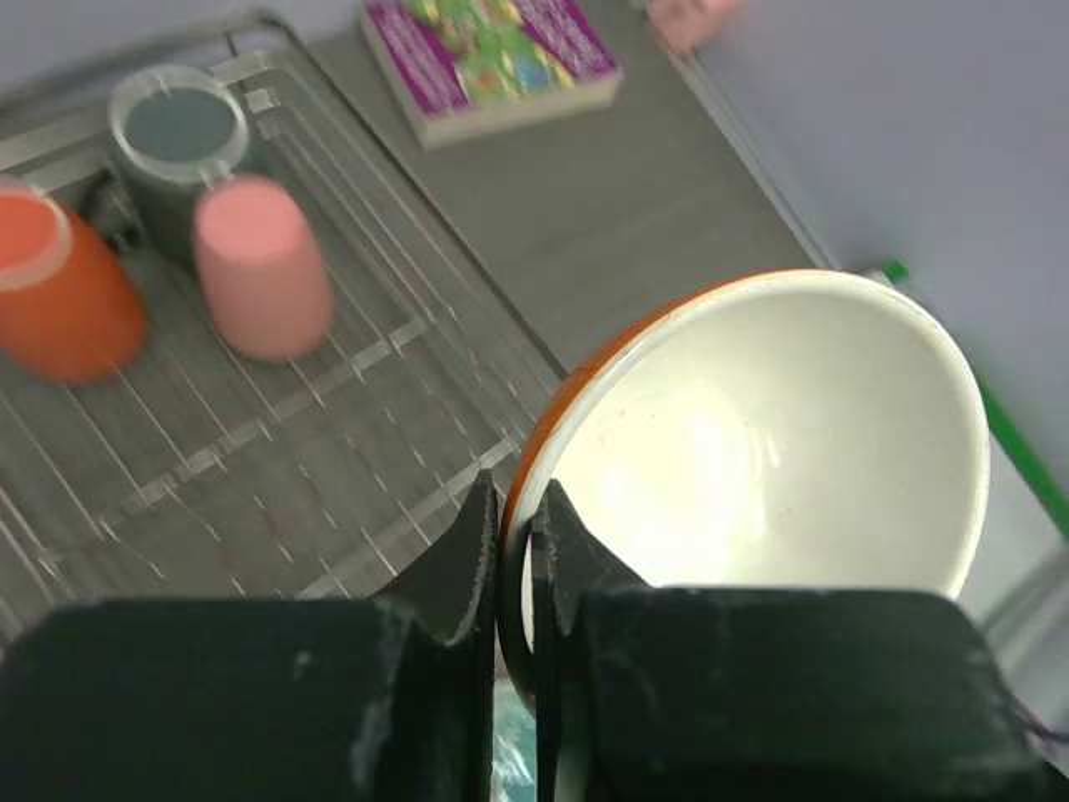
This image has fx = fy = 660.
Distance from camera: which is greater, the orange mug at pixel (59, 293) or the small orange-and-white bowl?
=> The orange mug
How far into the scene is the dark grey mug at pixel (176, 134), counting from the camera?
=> About 37.3cm
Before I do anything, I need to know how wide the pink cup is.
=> About 7.0cm
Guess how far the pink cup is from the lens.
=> About 35.3cm
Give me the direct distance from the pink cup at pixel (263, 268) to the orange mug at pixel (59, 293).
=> About 9.9cm
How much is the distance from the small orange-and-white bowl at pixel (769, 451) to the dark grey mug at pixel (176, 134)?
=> About 37.5cm
